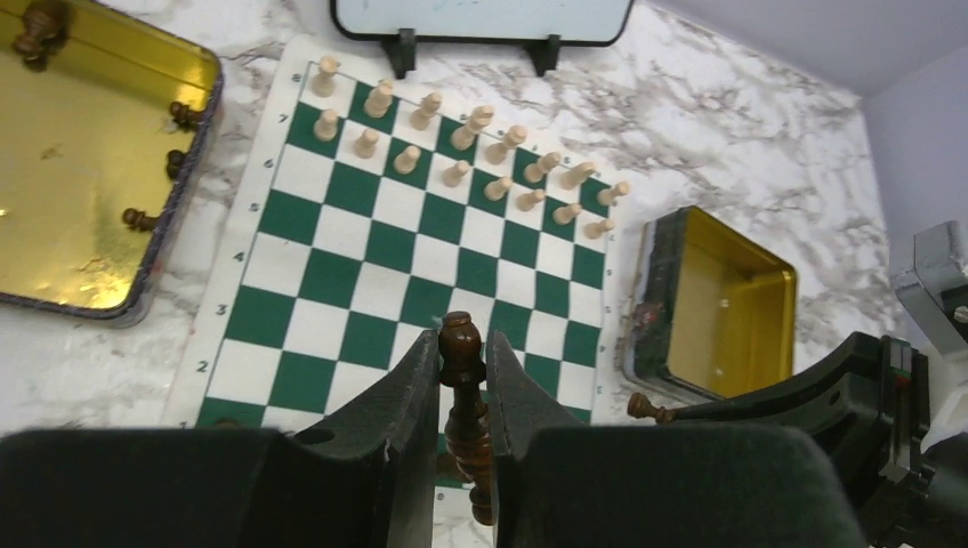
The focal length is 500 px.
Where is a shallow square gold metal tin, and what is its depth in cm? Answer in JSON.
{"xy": [710, 330], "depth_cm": 51.7}
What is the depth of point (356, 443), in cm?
6.9
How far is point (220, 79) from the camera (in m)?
0.297
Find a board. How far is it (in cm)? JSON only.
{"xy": [364, 248], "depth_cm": 36.9}
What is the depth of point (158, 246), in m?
0.267
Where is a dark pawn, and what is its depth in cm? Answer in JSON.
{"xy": [136, 217], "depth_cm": 29.7}
